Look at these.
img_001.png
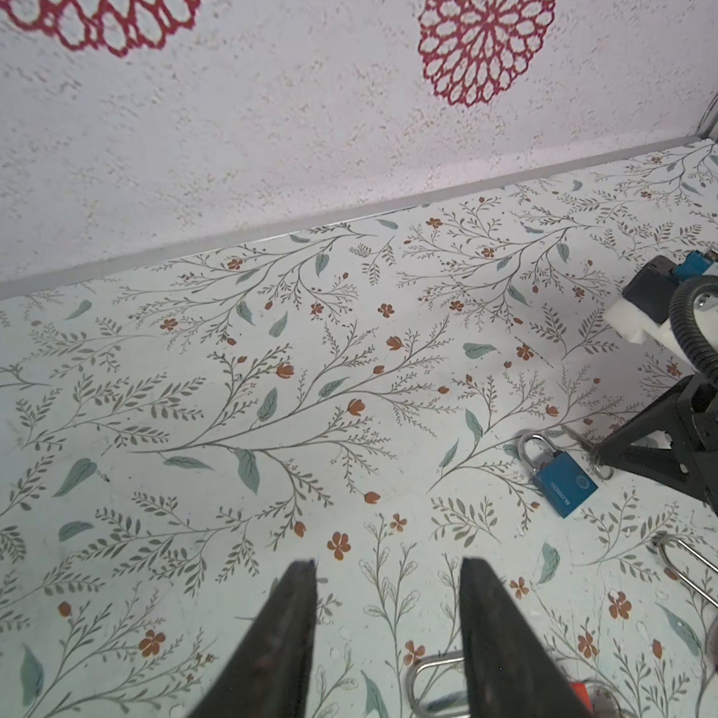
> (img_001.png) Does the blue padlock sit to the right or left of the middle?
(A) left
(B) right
(B) right
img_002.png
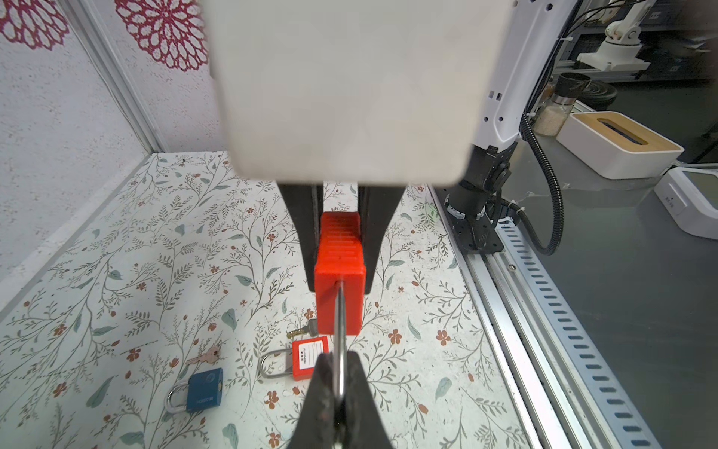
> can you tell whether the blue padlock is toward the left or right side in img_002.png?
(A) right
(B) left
(B) left
